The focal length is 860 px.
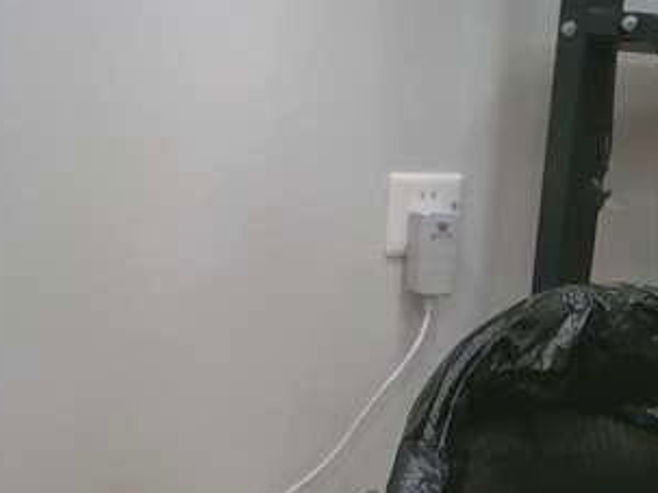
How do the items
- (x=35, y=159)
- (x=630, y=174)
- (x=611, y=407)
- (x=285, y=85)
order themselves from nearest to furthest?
(x=611, y=407) → (x=35, y=159) → (x=285, y=85) → (x=630, y=174)

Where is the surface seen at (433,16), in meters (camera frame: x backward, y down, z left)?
(-0.852, -0.223, -0.102)

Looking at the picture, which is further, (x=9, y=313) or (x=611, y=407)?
(x=9, y=313)

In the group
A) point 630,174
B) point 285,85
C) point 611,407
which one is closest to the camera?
point 611,407

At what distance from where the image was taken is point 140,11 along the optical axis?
0.751 m

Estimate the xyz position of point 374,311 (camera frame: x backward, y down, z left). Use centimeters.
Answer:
(-88.8, 6.9, -4.8)

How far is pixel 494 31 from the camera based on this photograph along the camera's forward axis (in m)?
0.880

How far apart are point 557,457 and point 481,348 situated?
5.2 centimetres

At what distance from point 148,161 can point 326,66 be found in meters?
0.190

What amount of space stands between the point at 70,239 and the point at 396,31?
0.363 metres

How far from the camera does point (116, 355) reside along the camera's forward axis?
0.796 metres

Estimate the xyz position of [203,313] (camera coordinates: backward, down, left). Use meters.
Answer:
(-0.821, 0.065, 0.120)

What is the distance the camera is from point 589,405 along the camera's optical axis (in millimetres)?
272

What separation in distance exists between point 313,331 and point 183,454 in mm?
179

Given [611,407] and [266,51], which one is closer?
[611,407]

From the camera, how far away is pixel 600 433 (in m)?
0.275

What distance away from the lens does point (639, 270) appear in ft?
3.300

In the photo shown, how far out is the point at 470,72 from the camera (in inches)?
34.59

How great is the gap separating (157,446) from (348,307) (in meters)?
0.235

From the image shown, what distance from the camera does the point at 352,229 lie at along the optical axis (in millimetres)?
861

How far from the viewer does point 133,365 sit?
0.805 meters

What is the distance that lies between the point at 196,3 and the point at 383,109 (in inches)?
8.00

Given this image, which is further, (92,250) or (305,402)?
(305,402)
